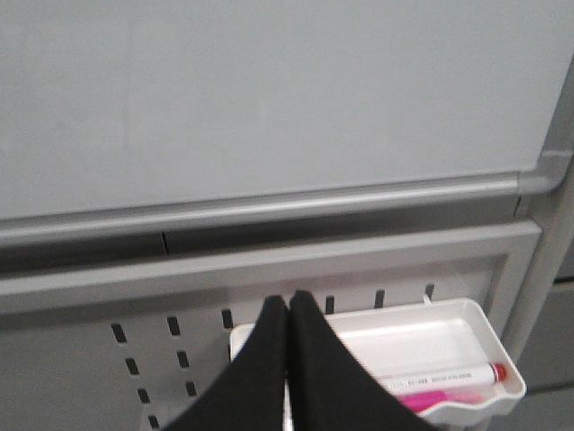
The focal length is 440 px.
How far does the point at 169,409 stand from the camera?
1.300 feet

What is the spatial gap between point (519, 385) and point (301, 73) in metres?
0.252

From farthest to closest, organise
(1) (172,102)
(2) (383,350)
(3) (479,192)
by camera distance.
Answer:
(2) (383,350), (3) (479,192), (1) (172,102)

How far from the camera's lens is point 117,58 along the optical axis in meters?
0.216

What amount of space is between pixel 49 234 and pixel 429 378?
0.263 m

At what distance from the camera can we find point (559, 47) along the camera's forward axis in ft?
0.808

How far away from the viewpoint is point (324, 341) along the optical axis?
3.46 inches

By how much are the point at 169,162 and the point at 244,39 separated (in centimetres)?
8.0

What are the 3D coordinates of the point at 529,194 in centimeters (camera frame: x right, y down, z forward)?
(16.5, -1.4, 30.1)

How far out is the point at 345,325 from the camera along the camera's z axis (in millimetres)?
346

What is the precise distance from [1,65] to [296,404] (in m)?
0.210

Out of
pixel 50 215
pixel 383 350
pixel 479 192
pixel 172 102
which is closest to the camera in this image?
pixel 172 102

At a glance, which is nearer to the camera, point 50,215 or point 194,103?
point 194,103

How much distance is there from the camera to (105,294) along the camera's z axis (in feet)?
0.976

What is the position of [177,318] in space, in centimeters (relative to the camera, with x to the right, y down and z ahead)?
(-8.1, 7.6, 33.0)

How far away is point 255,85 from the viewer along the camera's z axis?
0.768ft

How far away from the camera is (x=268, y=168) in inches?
10.39

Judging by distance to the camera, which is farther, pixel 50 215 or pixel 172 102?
pixel 50 215

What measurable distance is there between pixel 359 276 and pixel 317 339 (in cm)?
24.8

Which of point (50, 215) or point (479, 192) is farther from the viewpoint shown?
point (479, 192)

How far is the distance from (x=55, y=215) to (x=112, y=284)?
0.059 metres

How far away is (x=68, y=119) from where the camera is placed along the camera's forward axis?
229 mm

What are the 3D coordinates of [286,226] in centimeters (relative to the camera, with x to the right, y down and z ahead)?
(-0.1, 0.8, 30.4)
